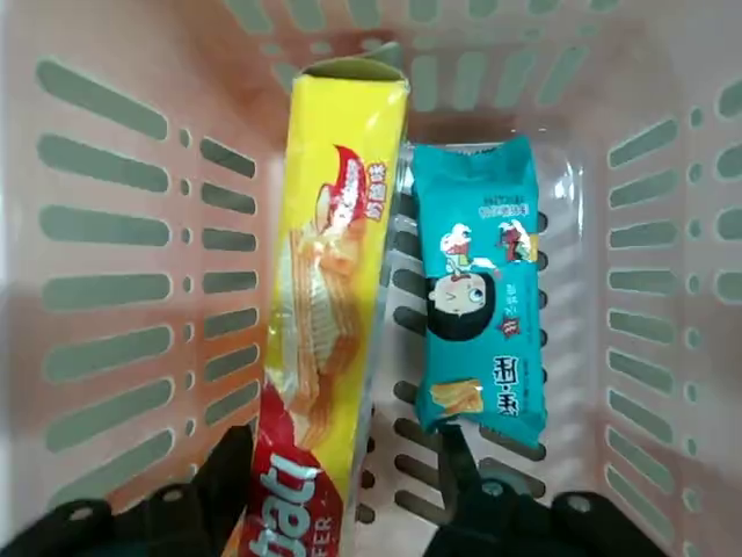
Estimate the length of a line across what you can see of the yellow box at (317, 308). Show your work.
Physical size ≈ 3.0 cm
Opposite edges: (273, 302), (376, 318)
Size in the image = √((376 − 273)² + (318 − 302)²) = 104 px
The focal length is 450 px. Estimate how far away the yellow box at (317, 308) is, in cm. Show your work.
Depth = focal length × physical size / size in the image = 450 × 3.0 / 104 = 13.0 cm
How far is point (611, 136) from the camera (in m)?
0.181
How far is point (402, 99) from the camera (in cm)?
12.7
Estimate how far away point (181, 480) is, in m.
0.152
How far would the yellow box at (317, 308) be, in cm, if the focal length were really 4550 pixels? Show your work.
Depth = focal length × physical size / size in the image = 4550 × 3.0 / 104 = 131.2 cm
